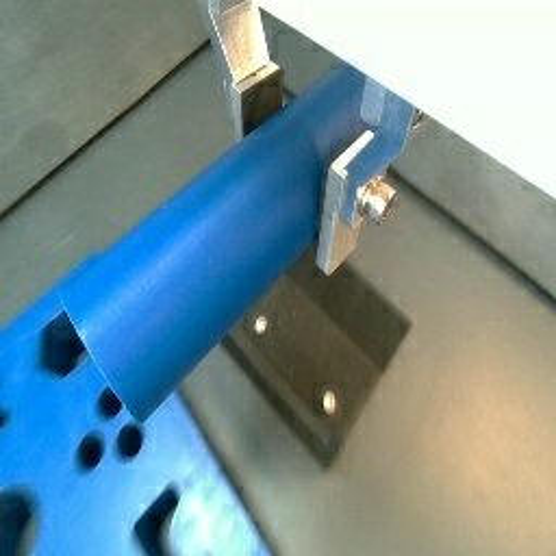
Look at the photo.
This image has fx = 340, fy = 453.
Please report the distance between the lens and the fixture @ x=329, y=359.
286 mm
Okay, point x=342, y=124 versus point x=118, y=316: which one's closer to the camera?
Point x=118, y=316
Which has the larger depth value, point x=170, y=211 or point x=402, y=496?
Point x=402, y=496
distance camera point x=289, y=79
407 mm
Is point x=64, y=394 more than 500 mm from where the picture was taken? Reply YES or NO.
NO
